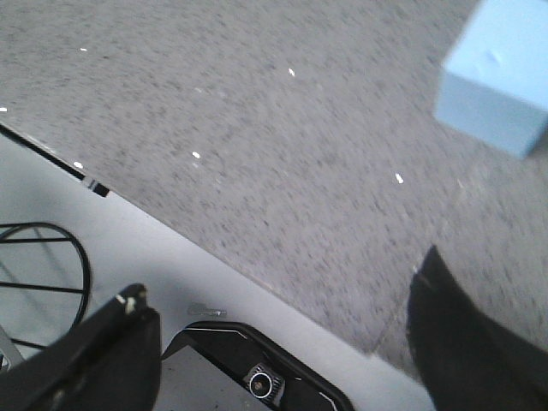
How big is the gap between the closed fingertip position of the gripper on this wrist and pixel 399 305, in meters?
0.169

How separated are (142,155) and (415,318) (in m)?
0.284

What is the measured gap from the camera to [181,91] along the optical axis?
35.7 cm

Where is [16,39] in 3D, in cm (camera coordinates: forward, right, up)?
(42.6, -25.5, 15.6)

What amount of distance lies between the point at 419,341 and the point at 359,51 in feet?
0.870

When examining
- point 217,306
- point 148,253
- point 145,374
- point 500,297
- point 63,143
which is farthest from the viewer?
point 148,253

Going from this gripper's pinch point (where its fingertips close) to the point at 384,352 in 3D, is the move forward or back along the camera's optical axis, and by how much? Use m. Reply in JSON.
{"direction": "forward", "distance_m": 0.141}

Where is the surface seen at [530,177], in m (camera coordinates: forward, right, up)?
(0.270, 0.164, 0.011)

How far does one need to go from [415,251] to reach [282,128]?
0.131 meters

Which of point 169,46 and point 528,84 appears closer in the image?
point 528,84

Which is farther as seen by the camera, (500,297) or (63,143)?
(63,143)

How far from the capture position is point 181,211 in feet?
1.052

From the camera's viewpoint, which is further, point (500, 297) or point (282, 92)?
point (282, 92)

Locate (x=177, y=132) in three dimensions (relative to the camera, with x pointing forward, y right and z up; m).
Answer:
(0.344, -0.076, 0.052)

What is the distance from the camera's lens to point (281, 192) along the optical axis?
30.6 cm

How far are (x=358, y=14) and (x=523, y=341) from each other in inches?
12.04

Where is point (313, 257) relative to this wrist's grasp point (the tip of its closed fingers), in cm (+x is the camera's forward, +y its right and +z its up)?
(16.9, 2.6, -1.0)

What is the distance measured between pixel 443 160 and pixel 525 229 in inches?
2.55

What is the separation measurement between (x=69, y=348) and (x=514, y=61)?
0.839 ft

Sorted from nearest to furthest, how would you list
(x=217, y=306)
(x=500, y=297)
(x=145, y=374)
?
(x=145, y=374), (x=500, y=297), (x=217, y=306)

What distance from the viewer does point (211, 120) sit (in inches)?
13.38

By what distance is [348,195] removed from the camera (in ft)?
0.961

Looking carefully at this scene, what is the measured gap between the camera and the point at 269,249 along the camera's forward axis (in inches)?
11.60

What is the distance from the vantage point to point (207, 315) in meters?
1.245

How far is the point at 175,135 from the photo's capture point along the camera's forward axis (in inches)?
13.54

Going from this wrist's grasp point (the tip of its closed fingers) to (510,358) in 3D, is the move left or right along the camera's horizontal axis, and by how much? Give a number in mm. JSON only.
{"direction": "right", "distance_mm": 39}

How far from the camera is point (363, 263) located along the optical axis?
276mm
